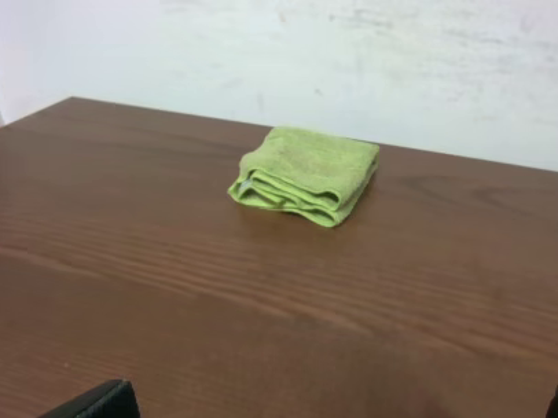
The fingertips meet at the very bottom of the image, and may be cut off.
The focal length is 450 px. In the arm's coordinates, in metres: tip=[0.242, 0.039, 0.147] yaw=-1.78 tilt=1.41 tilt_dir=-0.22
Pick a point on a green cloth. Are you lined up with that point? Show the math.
Green cloth: at (309, 169)
Where the gripper would land if lowered vertically: below the image
Offset right in the image: about -0.021 m
Offset up in the image: about 0.366 m
Image right, in the arm's axes = (cos(yaw), sin(yaw)) = (cos(-1.78), sin(-1.78)) = (-0.208, -0.978)
Image up, in the arm's axes = (-sin(yaw), cos(yaw)) = (0.978, -0.208)
Move = offset right * image right + offset up * image up = -0.021 * (-0.208, -0.978) + 0.366 * (0.978, -0.208) = (0.362, -0.056) m
Goal = tip + move = (0.242, 0.039) + (0.362, -0.056) = (0.604, -0.017) m
Length of the move = sqrt(0.362^2 + (-0.056)^2) = 0.366 m
Lined up (within 0.02 m)? 0.366 >= 0.02, so no
